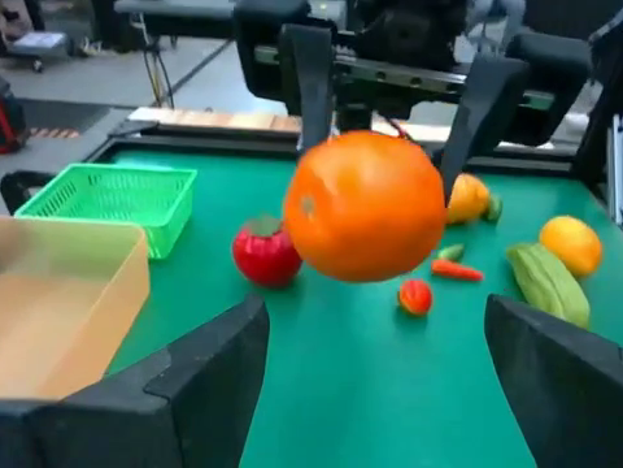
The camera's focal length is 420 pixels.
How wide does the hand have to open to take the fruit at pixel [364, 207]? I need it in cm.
That'd be about 7.1cm.

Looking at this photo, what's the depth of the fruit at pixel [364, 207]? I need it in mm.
Roughly 163mm.

